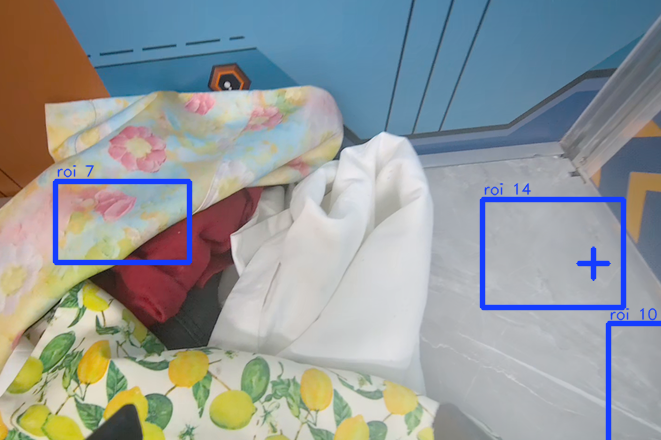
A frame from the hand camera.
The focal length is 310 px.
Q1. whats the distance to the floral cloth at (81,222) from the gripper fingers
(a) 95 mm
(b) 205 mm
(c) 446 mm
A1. b

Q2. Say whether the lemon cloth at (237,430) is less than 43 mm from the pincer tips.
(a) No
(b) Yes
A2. a

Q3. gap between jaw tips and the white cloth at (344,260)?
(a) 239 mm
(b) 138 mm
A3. b

